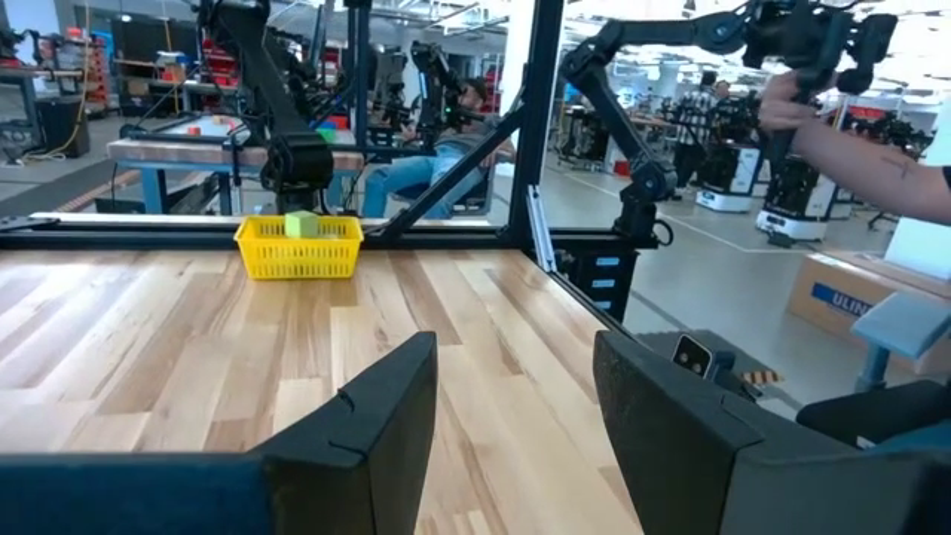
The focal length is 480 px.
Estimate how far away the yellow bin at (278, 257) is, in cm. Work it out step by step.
Real size ≈ 14.2 cm
Opposite edges: (239, 247), (358, 247)
Apparent size = 358 - 239 = 119 px
Distance from the camera = focal length × real size / apparent size = 480 × 14.2 / 119 = 57.3 cm
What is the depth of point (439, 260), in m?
0.74
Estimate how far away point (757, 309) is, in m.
3.16
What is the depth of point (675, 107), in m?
4.56
